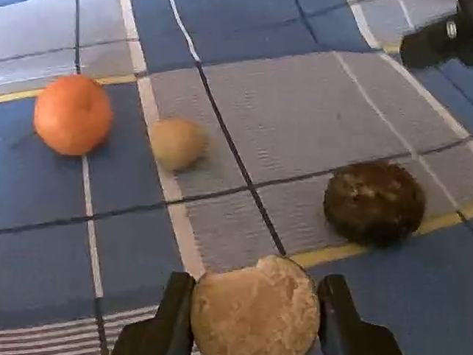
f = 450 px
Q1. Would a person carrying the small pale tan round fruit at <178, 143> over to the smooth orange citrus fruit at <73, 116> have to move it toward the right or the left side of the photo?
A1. left

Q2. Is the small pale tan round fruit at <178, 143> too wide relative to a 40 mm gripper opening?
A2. no

